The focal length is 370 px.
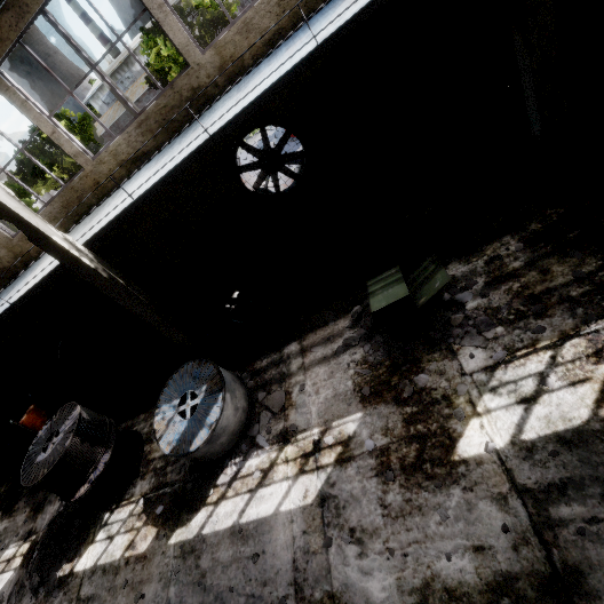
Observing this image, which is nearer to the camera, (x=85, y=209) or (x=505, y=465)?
(x=505, y=465)

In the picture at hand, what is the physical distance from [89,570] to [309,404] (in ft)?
20.8

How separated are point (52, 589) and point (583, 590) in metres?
10.3

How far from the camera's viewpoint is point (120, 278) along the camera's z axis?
9215 millimetres

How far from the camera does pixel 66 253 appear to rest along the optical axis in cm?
823

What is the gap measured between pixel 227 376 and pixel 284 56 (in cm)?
676

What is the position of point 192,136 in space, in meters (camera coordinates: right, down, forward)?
(-2.55, -3.80, 8.49)

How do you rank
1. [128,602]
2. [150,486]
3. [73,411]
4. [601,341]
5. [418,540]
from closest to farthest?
[418,540] < [601,341] < [128,602] < [150,486] < [73,411]

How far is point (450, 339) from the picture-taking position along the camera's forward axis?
637cm

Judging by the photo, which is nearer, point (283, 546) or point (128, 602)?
point (283, 546)

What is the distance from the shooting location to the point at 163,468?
8.36 m

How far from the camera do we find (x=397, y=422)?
5970 mm

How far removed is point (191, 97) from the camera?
917 cm

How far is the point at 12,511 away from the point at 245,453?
9.85m

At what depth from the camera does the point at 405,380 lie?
20.9 ft

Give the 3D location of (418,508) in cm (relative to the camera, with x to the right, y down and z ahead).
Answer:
(159, 287, 505)

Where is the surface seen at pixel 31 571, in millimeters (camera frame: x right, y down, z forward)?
(-6760, 6738, 8432)

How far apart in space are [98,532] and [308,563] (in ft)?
19.5

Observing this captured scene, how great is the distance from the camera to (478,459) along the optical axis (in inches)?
199

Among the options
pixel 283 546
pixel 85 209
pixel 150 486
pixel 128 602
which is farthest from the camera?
pixel 85 209

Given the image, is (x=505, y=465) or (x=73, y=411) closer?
(x=505, y=465)

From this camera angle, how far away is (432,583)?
4.46 meters

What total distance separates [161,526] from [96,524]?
8.25 ft
